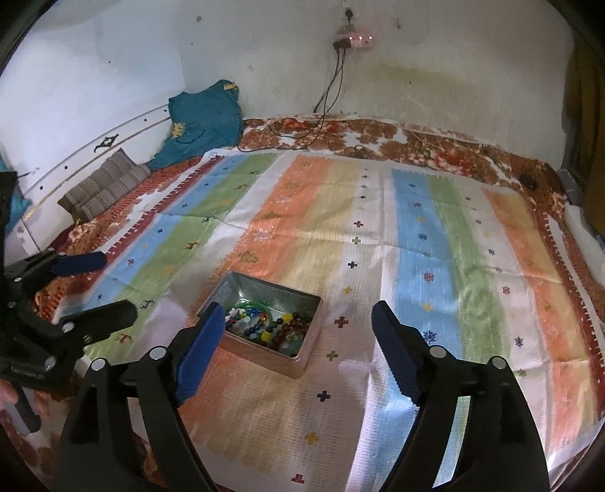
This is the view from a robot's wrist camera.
| distance camera to pixel [317, 438] | 191 millimeters |
| pixel [115, 317] depth value | 93 millimeters |
| pixel [453, 340] camera range | 272 millimeters |
| pixel [213, 275] z distance from camera | 386 millimeters |
| sensor-to-pixel [396, 279] distance | 361 millimeters |
| depth at pixel [222, 361] | 273 millimeters |
| estimated depth of pixel [322, 382] | 248 millimeters |
| dist pixel [396, 279] to pixel [115, 317] | 373 millimeters |
